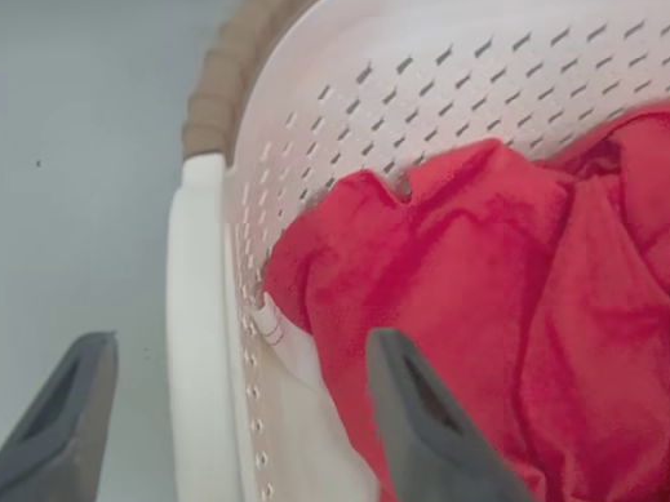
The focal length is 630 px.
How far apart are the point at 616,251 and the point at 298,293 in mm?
113

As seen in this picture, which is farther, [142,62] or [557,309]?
[142,62]

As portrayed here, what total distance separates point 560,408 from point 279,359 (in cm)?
10.3

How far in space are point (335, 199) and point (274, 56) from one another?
9.0 centimetres

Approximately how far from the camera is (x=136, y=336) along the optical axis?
264 millimetres

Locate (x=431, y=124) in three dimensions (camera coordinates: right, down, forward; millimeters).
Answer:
(34, -45, 238)

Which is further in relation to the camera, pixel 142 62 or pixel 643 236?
pixel 142 62

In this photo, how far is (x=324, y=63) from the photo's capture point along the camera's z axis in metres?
0.187

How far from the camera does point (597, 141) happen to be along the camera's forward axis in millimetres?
259

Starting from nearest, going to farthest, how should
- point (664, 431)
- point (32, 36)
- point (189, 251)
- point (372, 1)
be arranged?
point (189, 251) < point (372, 1) < point (664, 431) < point (32, 36)

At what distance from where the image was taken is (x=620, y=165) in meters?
0.253

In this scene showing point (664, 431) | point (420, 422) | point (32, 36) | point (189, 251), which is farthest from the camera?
point (32, 36)

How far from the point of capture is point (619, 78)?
239mm

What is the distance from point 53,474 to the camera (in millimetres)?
77

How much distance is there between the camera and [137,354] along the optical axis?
0.853 ft

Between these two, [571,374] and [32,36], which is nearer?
[571,374]

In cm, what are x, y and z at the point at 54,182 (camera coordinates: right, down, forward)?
(-12.8, -3.2, 27.9)

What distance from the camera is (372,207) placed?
25.5cm

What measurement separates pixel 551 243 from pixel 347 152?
0.279 ft

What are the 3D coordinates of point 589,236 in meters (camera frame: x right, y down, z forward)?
(0.090, -0.004, 0.241)

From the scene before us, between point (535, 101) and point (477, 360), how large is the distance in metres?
0.096

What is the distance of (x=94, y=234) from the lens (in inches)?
10.83

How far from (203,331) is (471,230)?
0.165m
